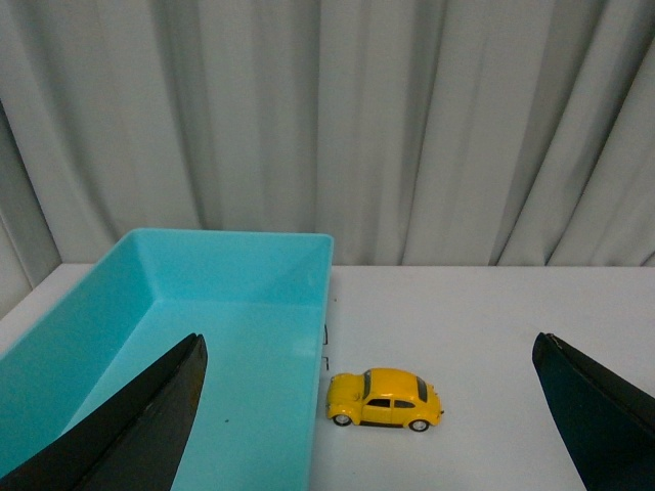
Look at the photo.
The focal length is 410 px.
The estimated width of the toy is 51 mm.
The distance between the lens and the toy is 360 mm.
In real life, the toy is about 104 mm long.
